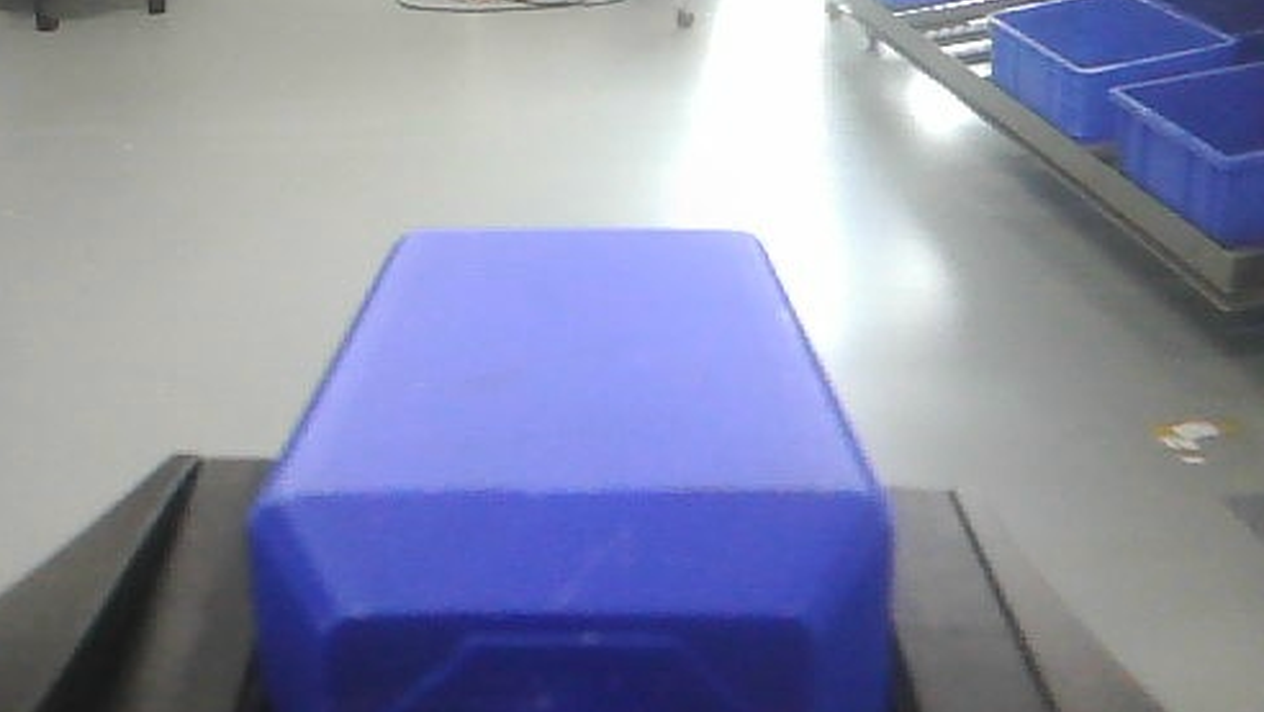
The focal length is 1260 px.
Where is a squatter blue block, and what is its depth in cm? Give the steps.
Pixel: (571, 515)
Opposite edges: (258, 595), (887, 595)
Apparent span = 887 - 258 = 629 px
Real span ~ 4.1 cm
Distance = focal length * real span / apparent span = 1260 * 4.1 / 629 = 8.2 cm
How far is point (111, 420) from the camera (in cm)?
193.2
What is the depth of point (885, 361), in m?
2.12
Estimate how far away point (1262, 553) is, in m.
1.68
